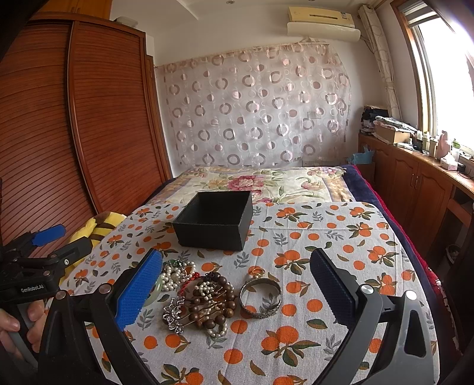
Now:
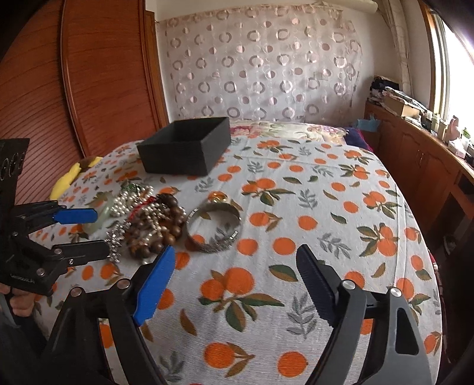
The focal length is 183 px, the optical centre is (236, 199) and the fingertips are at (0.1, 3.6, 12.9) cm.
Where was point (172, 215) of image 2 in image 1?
[225, 292]
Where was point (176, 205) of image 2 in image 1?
[226, 282]
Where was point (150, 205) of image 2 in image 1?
[201, 283]
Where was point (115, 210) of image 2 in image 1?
[165, 286]
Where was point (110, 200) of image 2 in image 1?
[159, 277]
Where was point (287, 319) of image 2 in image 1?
[323, 353]
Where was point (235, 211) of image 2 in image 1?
[274, 283]
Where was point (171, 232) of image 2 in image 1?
[228, 306]
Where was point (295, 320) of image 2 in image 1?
[329, 352]
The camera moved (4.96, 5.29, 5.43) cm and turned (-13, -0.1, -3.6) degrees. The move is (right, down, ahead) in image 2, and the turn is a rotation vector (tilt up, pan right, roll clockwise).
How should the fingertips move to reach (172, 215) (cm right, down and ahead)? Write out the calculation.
In image 1: (225, 292)
Lens distortion: small
With the camera's turn undone = (225, 292) rotated by (13, 0.1, 3.6) degrees = (222, 244)
Disparity in x = 222 − 172 = 50 px
Pixels from centre = 222 − 236 = -14 px
Depth = (focal length × move right − pixels from centre × move ahead) / disparity = (183 × 4.96 − (-14) × 5.43) / 50 = (907.68 − (-76.02)) / 50 = 983.7 / 50 = 19.7 cm
Right of the camera ≈ -7.1 cm
Down from the camera ≈ 1.8 cm
Offset = (right, down, depth) − fingertips = (-7.1, 1.8, 19.7) − (0.1, 3.6, 12.9) = (-7.2, -1.8, 6.8) cm
Between the fingers? no
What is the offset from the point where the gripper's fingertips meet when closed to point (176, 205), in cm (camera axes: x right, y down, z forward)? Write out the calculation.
In image 1: (226, 282)
Lens distortion: small
With the camera's turn undone = (226, 282) rotated by (13, 0.1, 3.6) degrees = (223, 235)
Disparity in x = 223 − 176 = 47 px
Pixels from centre = 223 − 236 = -13 px
Depth = (focal length × move right − pixels from centre × move ahead) / disparity = (183 × 4.96 − (-13) × 5.43) / 47 = (907.68 − (-70.59)) / 47 = 978.27 / 47 = 20.8 cm
Right of the camera ≈ -7.0 cm
Down from the camera ≈ 0.6 cm
Offset = (right, down, depth) − fingertips = (-7.0, 0.6, 20.8) − (0.1, 3.6, 12.9) = (-7.1, -3.0, 7.9) cm
Between the fingers? no
